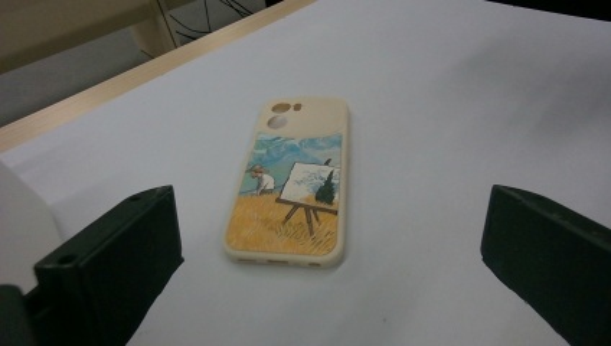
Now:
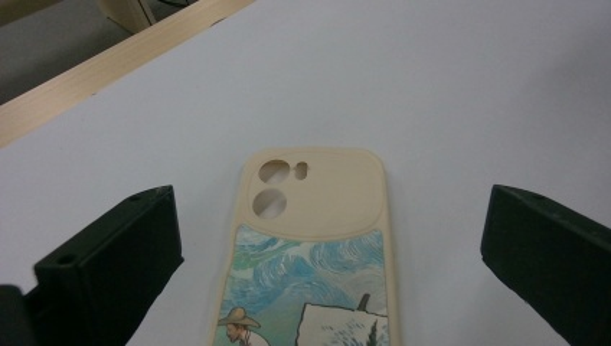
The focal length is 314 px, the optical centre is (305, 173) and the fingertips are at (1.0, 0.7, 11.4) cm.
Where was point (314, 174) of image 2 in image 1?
[305, 108]
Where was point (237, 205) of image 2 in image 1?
[258, 123]
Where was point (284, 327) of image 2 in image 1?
[282, 171]
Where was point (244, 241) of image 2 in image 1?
[261, 138]
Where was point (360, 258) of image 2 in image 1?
[328, 144]
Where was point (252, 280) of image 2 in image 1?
[266, 153]
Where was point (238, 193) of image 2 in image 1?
[258, 119]
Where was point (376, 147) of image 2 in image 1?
[347, 100]
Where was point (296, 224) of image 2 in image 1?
[292, 131]
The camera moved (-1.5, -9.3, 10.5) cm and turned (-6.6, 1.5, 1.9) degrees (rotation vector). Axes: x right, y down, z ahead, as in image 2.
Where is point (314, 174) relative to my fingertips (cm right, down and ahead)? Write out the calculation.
Match in image 1: (305, 108)
Lens distortion: small
Corrected for the turn = (305, 108) rotated by (6.6, -1.5, -1.9) degrees = (294, 69)
Parallax in y = 69 − 174 = -105 px
Pixels from centre = 69 − 173 = -104 px
Depth = (focal length × move down − pixels from centre × move ahead) ÷ parallax = (314 × (-9.3) − (-104) × 10.5) ÷ (-105) = (-2920.2 − (-1092)) ÷ (-105) = -1828.2 ÷ (-105) = 17.4 cm
Right of the camera = (x − centre x) × depth ÷ focal length = (314 − 305) × 17.4 ÷ 314 = 0.5 cm
Down from the camera = (y − centre y) × depth ÷ focal length = (174 − 173) × 17.4 ÷ 314 = 0.1 cm
From the fingertips = (right, down, depth) − fingertips = (0.5, 0.1, 17.4) − (1.0, 0.7, 11.4) = (-0.5, -0.6, 6.0) cm
Between the fingers? no
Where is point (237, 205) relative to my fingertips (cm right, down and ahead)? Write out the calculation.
Match in image 1: (258, 123)
Lens distortion: small
Corrected for the turn = (258, 123) rotated by (6.6, -1.5, -1.9) degrees = (246, 87)
Parallax in y = 87 − 205 = -118 px
Pixels from centre = 87 − 173 = -86 px
Depth = (focal length × move down − pixels from centre × move ahead) ÷ parallax = (314 × (-9.3) − (-86) × 10.5) ÷ (-118) = (-2920.2 − (-903)) ÷ (-118) = -2017.2 ÷ (-118) = 17.1 cm
Right of the camera = (x − centre x) × depth ÷ focal length = (237 − 305) × 17.1 ÷ 314 = -3.7 cm
Down from the camera = (y − centre y) × depth ÷ focal length = (205 − 173) × 17.1 ÷ 314 = 1.7 cm
From the fingertips = (right, down, depth) − fingertips = (-3.7, 1.7, 17.1) − (1.0, 0.7, 11.4) = (-4.7, 1.0, 5.7) cm
Between the fingers? no
